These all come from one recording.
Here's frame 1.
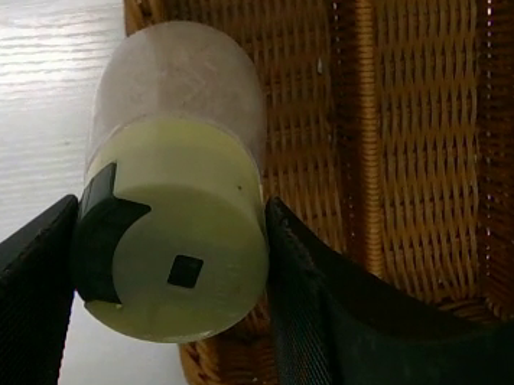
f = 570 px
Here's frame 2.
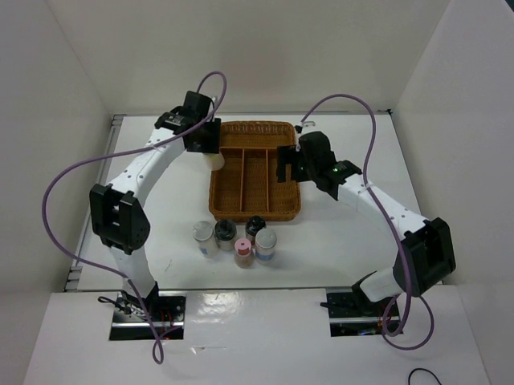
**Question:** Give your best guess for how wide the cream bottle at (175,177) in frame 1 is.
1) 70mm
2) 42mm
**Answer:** 2) 42mm

